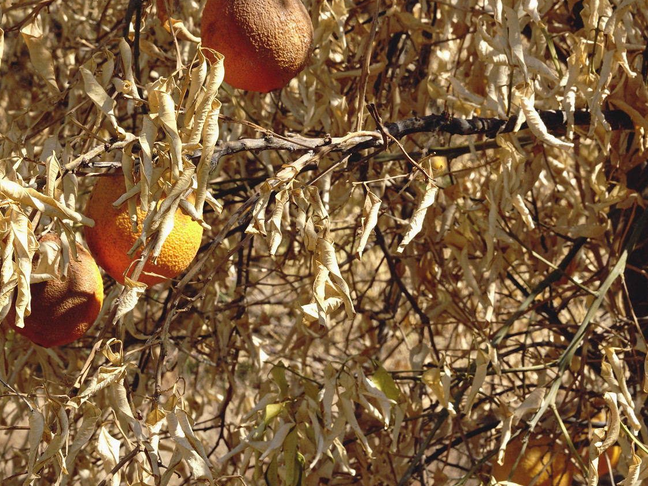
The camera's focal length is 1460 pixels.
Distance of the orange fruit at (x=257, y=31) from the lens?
~87.4 cm
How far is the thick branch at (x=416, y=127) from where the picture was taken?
~91.9 cm
